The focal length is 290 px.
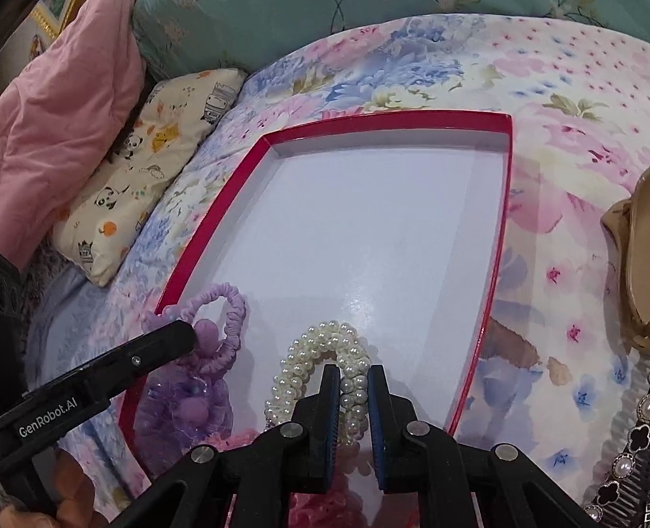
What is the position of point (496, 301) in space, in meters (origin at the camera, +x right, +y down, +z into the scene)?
(0.079, 0.016, 0.117)

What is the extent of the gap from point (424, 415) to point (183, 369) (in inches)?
5.36

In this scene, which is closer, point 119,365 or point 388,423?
point 388,423

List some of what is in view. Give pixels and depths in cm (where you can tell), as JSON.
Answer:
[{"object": "pearl bracelet", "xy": [316, 347]}, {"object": "red box", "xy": [392, 117], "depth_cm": 18.3}, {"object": "pearl chain", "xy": [354, 384]}]

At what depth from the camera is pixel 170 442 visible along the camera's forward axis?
132mm

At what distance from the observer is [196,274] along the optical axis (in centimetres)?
22.2

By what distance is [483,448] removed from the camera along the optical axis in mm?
88

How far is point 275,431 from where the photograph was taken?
7.3 cm

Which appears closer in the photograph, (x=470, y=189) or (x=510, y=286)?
(x=510, y=286)

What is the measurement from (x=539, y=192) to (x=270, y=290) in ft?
0.574

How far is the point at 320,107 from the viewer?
288 mm

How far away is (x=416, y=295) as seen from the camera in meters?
0.137

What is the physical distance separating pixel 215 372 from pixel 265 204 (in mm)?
140

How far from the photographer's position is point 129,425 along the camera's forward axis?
0.168 meters

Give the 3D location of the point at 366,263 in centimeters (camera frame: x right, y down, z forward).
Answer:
(2.3, 0.0, 16.0)

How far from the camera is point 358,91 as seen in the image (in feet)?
0.898

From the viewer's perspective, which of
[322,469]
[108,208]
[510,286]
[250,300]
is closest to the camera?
[322,469]

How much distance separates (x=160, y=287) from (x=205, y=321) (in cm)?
12.3
